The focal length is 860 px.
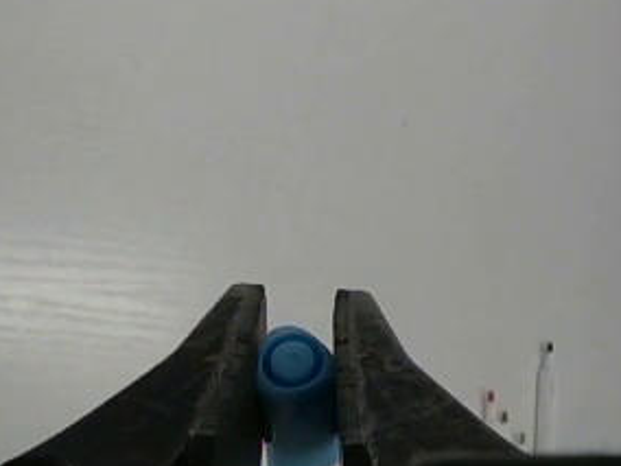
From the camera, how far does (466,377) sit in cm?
52.7

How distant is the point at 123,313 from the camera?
0.368 metres

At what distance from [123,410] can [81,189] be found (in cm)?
28.0

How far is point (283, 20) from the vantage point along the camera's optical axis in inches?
17.55

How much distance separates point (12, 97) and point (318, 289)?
0.182 meters

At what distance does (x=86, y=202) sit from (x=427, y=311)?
226mm

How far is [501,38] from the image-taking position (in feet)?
1.926

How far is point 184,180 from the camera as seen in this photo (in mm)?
395

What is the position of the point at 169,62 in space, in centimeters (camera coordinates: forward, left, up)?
(39.5, 6.5, 7.9)

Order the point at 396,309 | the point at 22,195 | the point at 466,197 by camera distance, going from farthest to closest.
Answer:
the point at 466,197 > the point at 396,309 > the point at 22,195

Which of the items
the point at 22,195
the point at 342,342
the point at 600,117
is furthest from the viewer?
the point at 600,117

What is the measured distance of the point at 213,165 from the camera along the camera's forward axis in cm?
40.7

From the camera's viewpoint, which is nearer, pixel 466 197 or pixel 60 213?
pixel 60 213

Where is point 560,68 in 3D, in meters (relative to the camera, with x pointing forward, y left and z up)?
(0.641, -0.190, 0.125)

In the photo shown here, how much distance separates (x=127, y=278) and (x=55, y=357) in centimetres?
4.5

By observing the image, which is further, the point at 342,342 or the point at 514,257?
the point at 514,257

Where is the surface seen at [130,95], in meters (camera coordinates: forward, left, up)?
(0.378, 0.079, 0.061)

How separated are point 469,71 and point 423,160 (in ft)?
0.273

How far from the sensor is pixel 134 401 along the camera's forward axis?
0.094 metres

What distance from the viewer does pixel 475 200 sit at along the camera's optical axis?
54.9 cm

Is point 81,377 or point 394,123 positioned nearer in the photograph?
point 81,377

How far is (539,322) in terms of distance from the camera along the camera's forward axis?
586mm

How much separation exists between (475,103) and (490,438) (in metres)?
0.497
